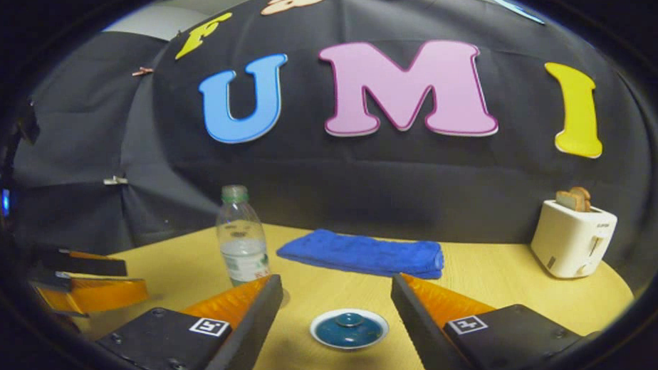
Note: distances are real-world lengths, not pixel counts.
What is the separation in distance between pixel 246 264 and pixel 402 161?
15.63 inches

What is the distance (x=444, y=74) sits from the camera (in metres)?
0.416

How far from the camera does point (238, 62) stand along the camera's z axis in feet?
2.067

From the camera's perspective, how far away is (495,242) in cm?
43.6

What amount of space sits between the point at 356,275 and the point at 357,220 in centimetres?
20.6

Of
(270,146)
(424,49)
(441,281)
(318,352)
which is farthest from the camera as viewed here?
(270,146)

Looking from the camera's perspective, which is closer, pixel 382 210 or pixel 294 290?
pixel 294 290

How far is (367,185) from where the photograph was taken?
0.538m

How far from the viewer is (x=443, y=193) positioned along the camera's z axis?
469mm

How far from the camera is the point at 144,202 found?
2.332ft

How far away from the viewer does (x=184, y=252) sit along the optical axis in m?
0.476

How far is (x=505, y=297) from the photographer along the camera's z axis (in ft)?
0.782

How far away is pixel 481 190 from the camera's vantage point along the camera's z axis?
0.427m

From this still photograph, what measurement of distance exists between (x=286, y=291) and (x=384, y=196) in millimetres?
328

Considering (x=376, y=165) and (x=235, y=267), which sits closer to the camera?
(x=235, y=267)

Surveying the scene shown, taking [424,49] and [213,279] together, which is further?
[424,49]

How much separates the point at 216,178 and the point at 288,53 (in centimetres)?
51.9

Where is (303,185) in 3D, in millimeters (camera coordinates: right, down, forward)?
(-68, 1, 605)

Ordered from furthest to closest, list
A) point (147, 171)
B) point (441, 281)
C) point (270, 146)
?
point (147, 171) > point (270, 146) > point (441, 281)

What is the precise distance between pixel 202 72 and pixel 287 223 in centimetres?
74.8

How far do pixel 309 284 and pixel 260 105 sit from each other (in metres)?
0.549

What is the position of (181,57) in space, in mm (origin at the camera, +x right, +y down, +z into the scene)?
(-706, -708, 749)

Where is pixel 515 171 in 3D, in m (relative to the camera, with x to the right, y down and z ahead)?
(0.414, -0.041, 0.380)
